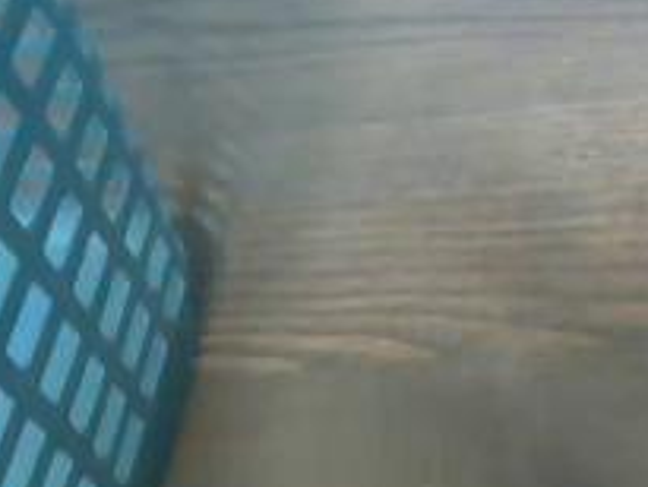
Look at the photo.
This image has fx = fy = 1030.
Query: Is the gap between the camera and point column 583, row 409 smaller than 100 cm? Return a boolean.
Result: true
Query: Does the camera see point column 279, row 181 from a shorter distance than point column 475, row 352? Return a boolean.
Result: false
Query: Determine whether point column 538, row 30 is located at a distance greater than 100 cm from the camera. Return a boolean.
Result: false
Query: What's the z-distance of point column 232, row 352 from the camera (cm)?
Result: 47.7 cm
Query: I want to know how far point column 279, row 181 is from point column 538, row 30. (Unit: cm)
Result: 15.8 cm
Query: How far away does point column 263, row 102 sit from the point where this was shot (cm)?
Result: 56.7 cm
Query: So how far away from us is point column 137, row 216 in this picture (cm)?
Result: 40.6 cm
